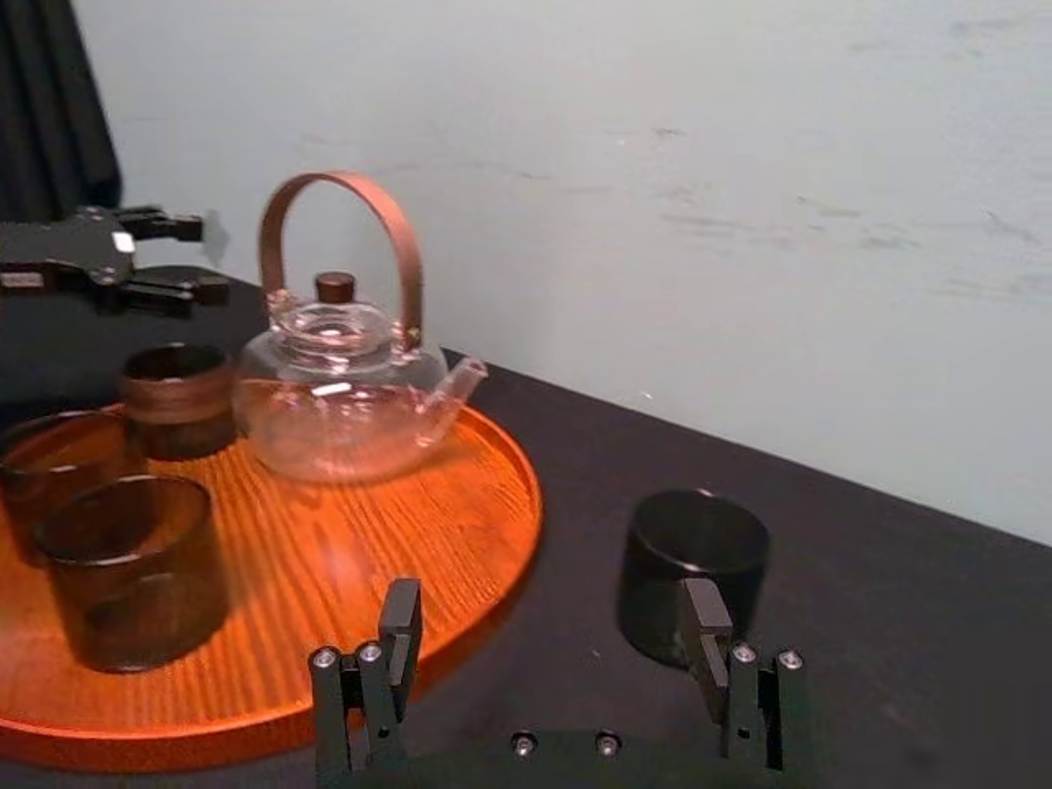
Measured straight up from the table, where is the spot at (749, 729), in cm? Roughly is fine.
Approx. 13 centimeters
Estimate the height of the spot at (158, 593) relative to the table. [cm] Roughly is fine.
Approx. 4 centimeters
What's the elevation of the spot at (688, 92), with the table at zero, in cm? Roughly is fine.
Approx. 25 centimeters
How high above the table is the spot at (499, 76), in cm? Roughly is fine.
Approx. 25 centimeters
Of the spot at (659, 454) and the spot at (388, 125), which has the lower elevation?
The spot at (659, 454)
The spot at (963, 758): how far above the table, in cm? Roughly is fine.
Approx. 0 centimeters
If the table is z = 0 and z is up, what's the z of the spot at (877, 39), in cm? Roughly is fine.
Approx. 28 centimeters
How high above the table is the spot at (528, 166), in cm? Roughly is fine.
Approx. 18 centimeters
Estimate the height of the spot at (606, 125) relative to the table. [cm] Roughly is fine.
Approx. 22 centimeters
